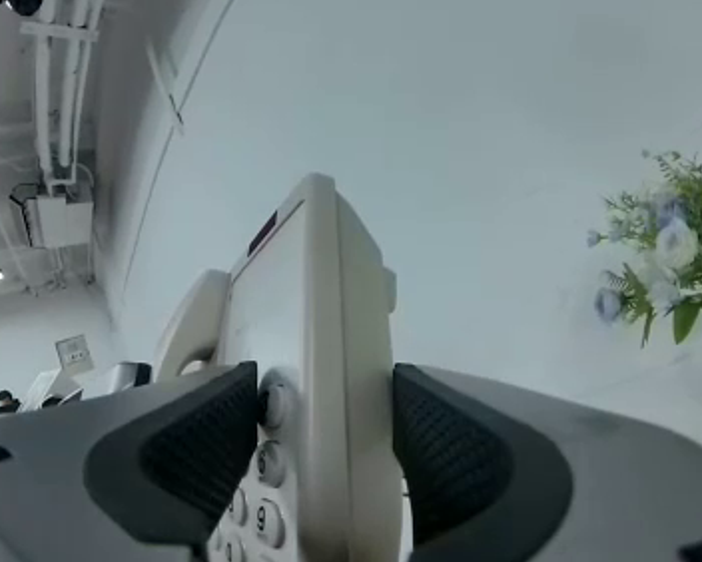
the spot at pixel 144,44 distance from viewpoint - 115.3 cm
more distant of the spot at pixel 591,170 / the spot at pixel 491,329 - the spot at pixel 491,329
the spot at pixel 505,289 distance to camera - 52.3 cm
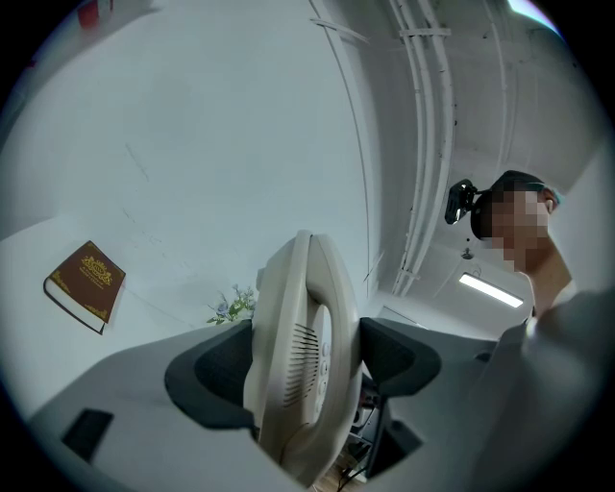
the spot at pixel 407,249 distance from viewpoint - 187.6 cm
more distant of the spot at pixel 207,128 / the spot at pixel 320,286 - the spot at pixel 207,128
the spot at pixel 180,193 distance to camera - 33.9 cm
